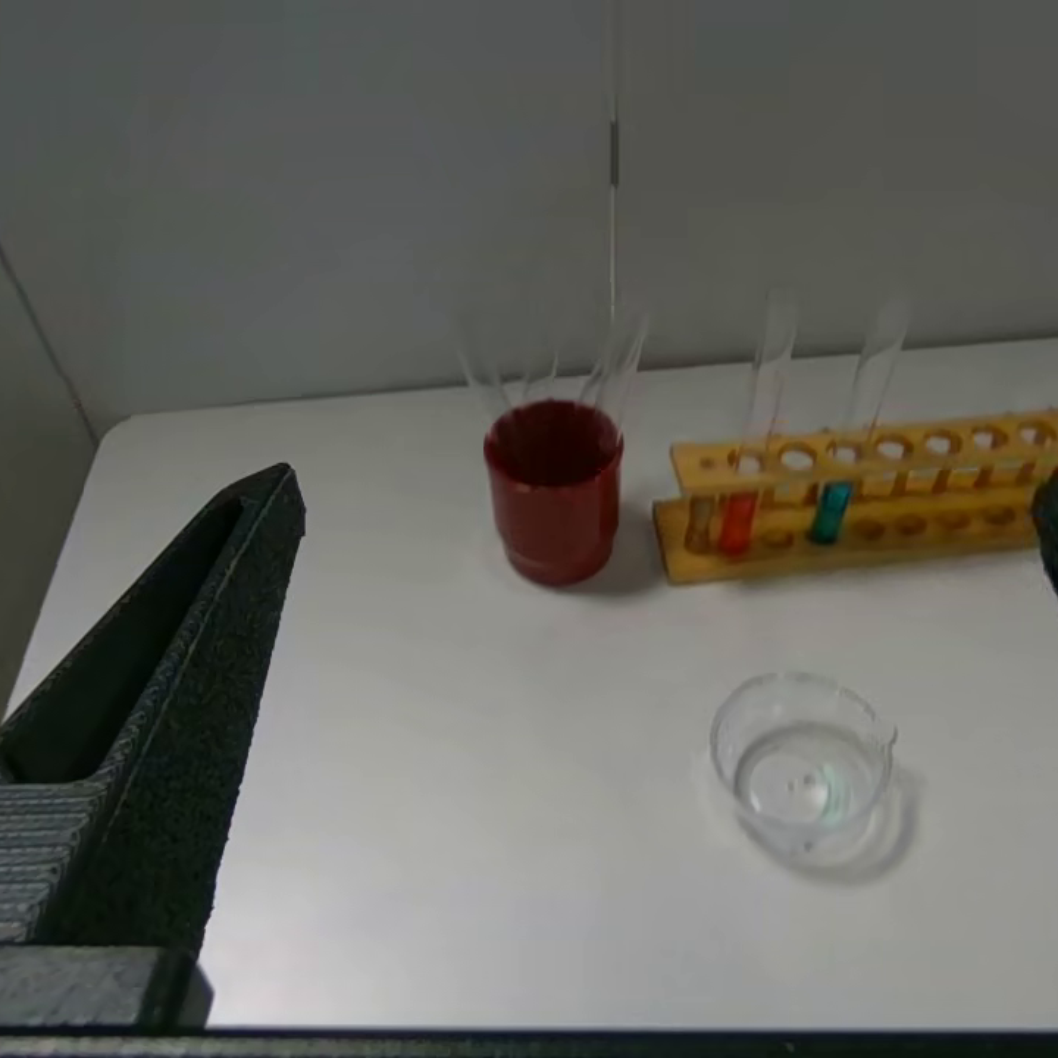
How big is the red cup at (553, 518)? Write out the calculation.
Actual span ≈ 11.3 cm
Opposite edges: (553, 400), (553, 585)
Apparent span = 585 - 400 = 185 px
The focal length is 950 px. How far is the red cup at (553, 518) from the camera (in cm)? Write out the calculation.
Depth = focal length * actual span / apparent span = 950 * 11.3 / 185 = 58.0 cm
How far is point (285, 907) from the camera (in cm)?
45.9
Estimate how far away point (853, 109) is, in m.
0.616
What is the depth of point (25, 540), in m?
0.808
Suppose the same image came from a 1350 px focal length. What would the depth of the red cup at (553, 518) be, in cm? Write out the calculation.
Depth = focal length * actual span / apparent span = 1350 * 11.3 / 185 = 82.5 cm
